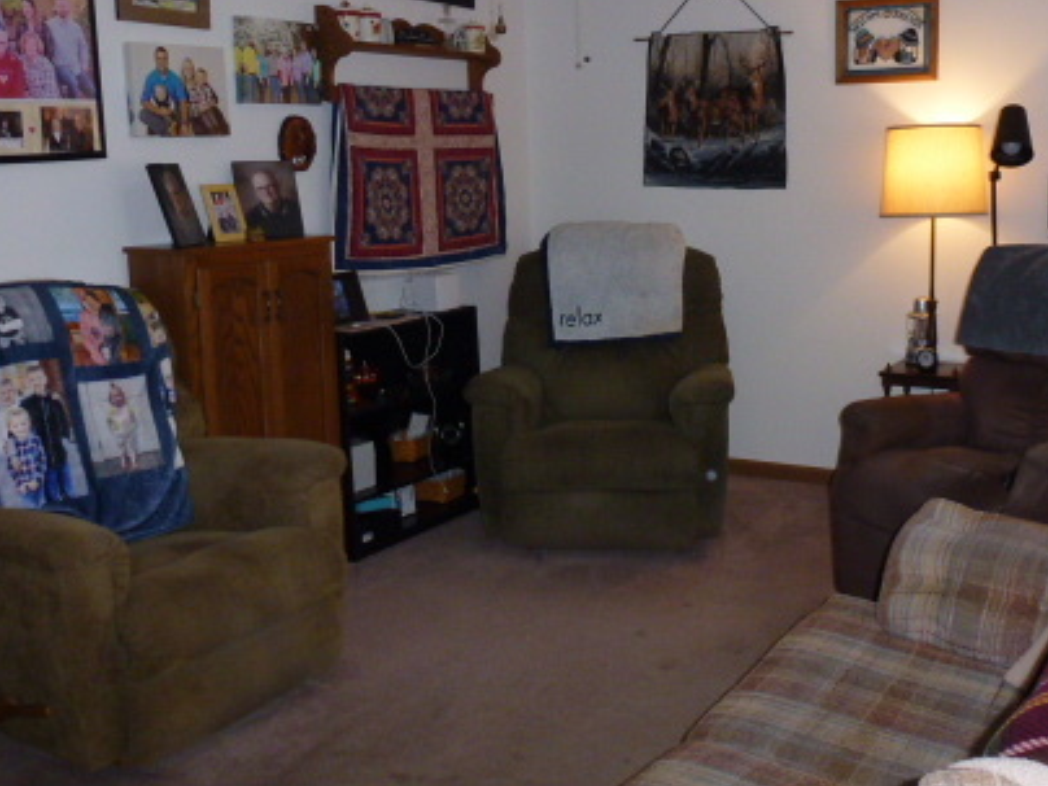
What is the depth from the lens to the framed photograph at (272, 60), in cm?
394.5
